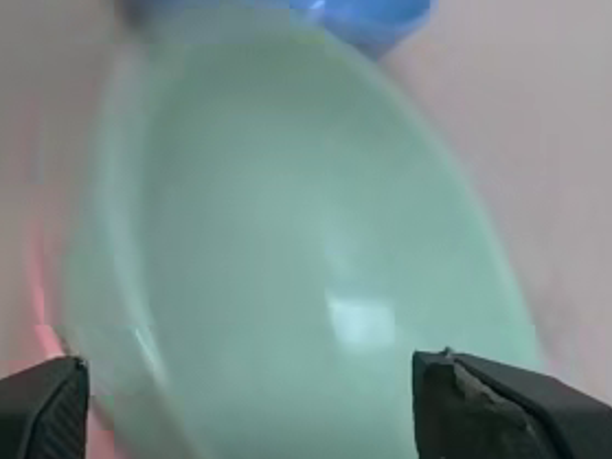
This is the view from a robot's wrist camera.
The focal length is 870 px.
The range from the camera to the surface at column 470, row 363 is 9.6cm.
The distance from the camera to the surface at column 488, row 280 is 25.8cm.
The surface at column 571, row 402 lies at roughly 8.0cm from the camera.
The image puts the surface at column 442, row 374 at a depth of 9.6cm.
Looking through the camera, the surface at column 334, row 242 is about 24.0cm away.
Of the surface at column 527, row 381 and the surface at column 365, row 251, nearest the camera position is the surface at column 527, row 381.
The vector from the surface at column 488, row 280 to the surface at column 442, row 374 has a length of 16.6cm.
